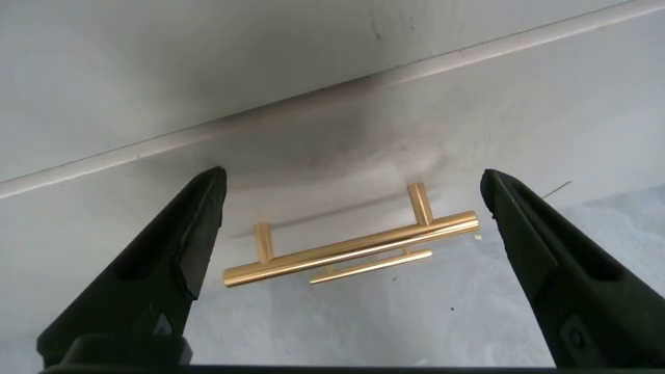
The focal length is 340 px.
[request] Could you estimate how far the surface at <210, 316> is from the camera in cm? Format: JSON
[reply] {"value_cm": 67.0}
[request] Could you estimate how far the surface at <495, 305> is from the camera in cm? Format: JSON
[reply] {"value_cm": 57.1}
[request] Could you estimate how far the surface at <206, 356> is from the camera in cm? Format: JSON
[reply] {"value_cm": 64.5}
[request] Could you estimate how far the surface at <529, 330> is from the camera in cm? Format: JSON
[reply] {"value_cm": 54.6}
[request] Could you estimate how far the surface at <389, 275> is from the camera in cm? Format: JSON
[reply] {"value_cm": 61.7}
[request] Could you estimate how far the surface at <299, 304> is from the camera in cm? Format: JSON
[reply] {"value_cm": 63.9}
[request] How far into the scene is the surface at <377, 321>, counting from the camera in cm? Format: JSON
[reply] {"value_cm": 60.3}
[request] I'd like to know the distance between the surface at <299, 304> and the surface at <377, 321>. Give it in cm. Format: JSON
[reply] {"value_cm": 14.7}
